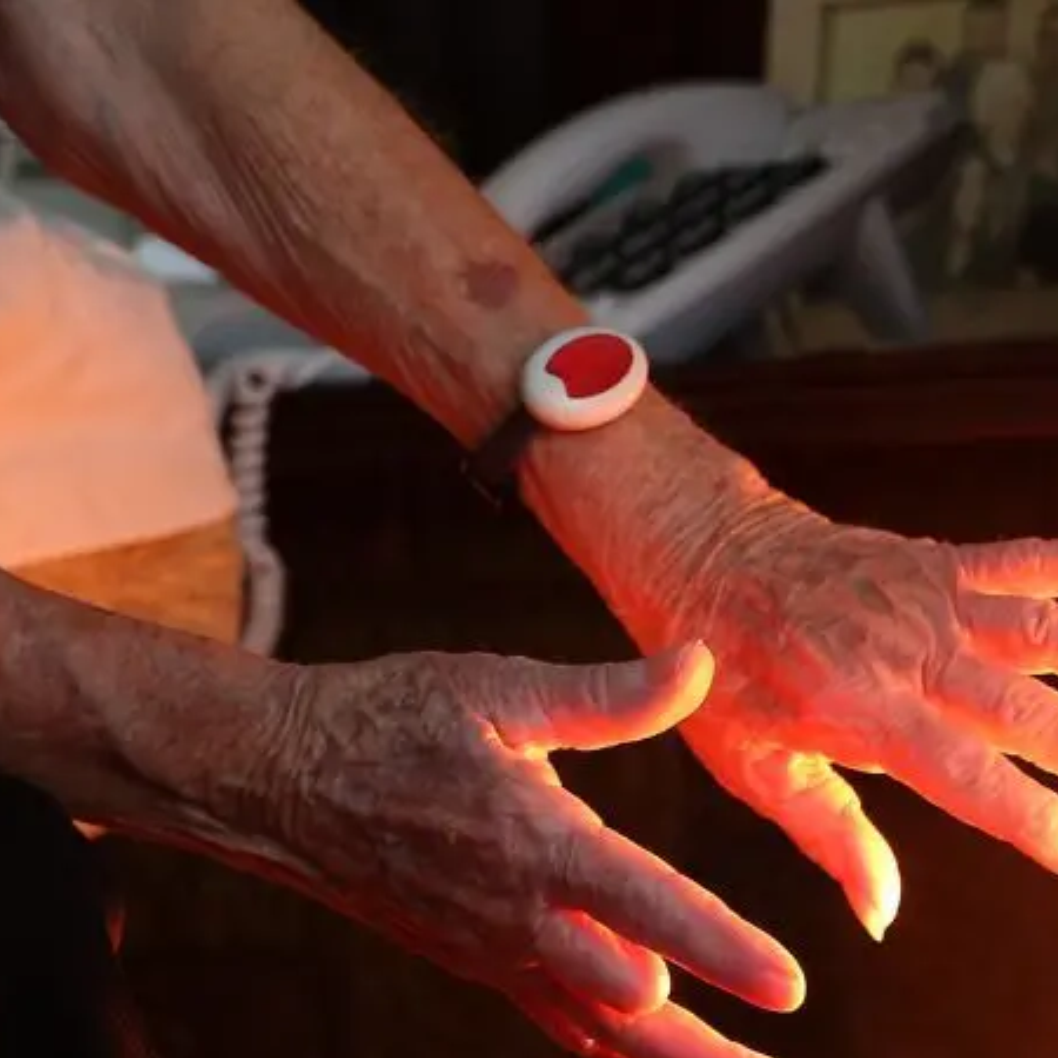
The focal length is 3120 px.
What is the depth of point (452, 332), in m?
0.987
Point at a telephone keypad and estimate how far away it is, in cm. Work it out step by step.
Location: (680, 224)
Edge pixels: (565, 278), (819, 156)
Size in pixels = √((819 - 565)² + (278 - 156)²) = 282 px
Real size ≈ 11.0 cm
Distance from the camera = focal length × real size / size in pixels = 3120 × 11.0 / 282 = 121.7 cm
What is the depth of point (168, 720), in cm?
87.0
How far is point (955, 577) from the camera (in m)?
0.871
